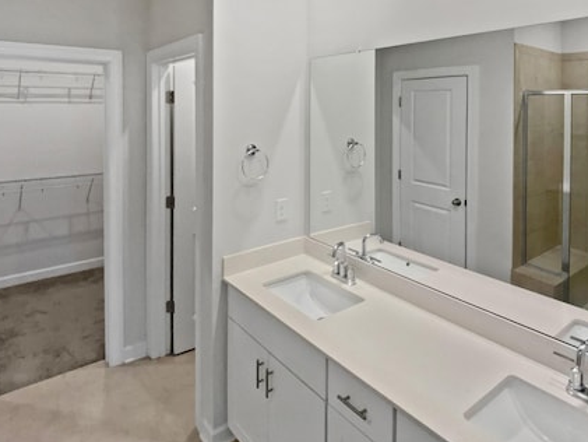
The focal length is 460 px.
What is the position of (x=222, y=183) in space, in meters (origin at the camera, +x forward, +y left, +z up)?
(2.29, 0.36, 0.19)

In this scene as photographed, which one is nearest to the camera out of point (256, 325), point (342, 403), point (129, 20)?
point (342, 403)

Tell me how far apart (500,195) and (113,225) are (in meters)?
2.35

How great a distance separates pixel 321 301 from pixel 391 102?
1038mm

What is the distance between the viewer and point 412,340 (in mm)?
1711

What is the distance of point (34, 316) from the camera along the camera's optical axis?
391cm

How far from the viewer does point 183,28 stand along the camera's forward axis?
8.09ft

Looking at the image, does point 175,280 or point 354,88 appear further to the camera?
point 175,280

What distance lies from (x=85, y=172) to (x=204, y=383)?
3.33 m

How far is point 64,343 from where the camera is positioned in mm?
3482

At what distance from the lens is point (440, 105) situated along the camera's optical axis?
6.26 ft

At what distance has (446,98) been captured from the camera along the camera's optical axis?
6.19 feet

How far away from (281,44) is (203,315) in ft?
4.94

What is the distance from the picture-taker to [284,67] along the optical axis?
7.97 feet

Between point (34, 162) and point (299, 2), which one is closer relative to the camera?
point (299, 2)

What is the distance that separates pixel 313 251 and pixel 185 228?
1103 millimetres

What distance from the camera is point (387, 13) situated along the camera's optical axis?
6.78ft

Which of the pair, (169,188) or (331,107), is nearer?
(331,107)

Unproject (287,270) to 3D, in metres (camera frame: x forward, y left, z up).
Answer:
(2.43, 0.04, -0.26)

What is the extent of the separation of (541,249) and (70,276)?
15.2 ft

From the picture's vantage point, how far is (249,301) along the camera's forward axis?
2153 millimetres

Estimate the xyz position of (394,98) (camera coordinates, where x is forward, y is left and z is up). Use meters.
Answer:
(2.11, -0.47, 0.57)

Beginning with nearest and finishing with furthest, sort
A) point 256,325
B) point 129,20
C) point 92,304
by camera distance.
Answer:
point 256,325 → point 129,20 → point 92,304
